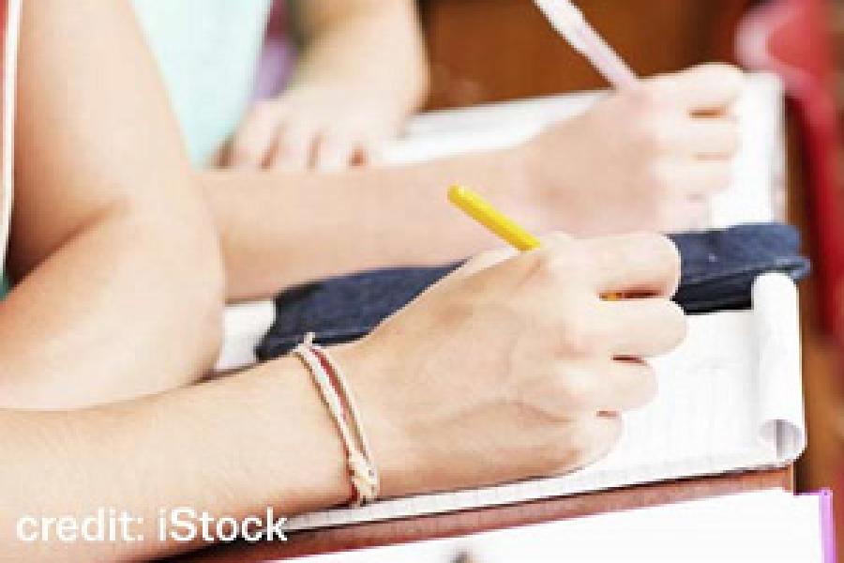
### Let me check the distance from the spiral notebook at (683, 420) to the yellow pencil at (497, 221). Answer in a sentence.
A straight line from the spiral notebook at (683, 420) to the yellow pencil at (497, 221) would be 0.094 m long.

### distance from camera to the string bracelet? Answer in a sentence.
The string bracelet sits 0.879 m from the camera.

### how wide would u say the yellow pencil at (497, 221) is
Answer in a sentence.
A grasp on the yellow pencil at (497, 221) requires a jaw opening of about 0.007 m.

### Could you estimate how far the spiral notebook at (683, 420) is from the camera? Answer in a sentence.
The spiral notebook at (683, 420) has a depth from the camera of 0.895 m.

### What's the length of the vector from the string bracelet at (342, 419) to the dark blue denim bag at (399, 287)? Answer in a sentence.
The distance from the string bracelet at (342, 419) to the dark blue denim bag at (399, 287) is 0.124 m.

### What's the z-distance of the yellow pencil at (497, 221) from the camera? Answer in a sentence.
The depth of the yellow pencil at (497, 221) is 0.909 m.

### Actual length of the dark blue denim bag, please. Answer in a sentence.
The real-world length of the dark blue denim bag comes to approximately 0.199 m.

